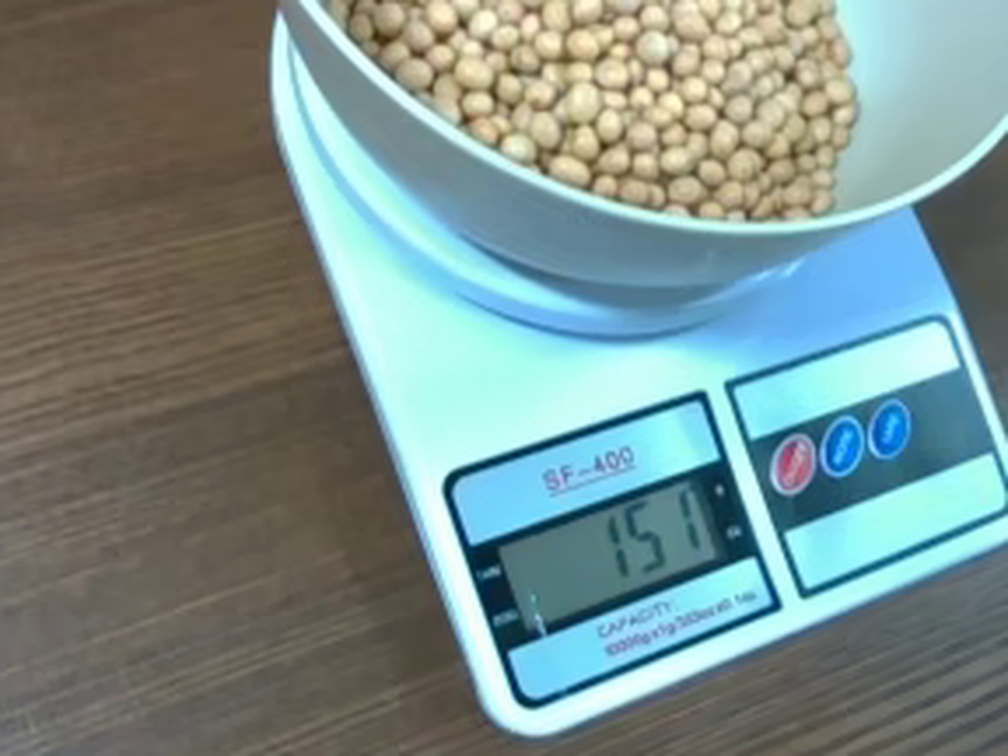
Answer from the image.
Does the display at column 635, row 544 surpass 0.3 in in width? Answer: yes
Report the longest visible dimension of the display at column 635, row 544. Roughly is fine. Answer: approx. 2 in
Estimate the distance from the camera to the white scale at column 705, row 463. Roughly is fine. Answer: approx. 11 in
